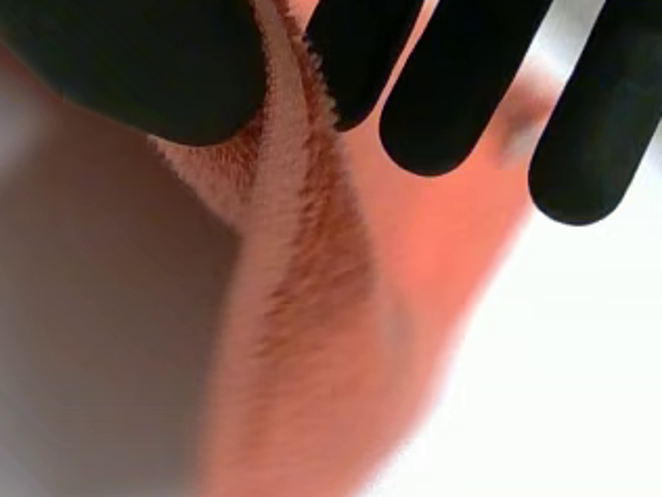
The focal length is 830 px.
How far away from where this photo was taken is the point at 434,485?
0.851 ft

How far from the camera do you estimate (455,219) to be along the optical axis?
0.34 meters

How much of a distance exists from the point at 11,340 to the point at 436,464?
137 millimetres

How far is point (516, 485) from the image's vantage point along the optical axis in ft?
0.94

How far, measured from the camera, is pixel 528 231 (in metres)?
0.38

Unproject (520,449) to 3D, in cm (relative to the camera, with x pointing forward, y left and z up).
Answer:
(29.6, -6.7, -7.0)

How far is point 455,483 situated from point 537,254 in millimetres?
139

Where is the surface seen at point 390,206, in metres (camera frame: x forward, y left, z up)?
(0.321, -0.023, 0.017)

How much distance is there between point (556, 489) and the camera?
299 millimetres

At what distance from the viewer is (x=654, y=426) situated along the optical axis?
369mm

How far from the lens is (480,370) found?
30.3 cm

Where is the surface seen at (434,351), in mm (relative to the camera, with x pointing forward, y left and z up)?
(288, -36, -35)

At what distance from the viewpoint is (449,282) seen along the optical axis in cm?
31.6

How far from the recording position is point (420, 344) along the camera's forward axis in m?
0.28

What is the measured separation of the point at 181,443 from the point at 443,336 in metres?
0.12
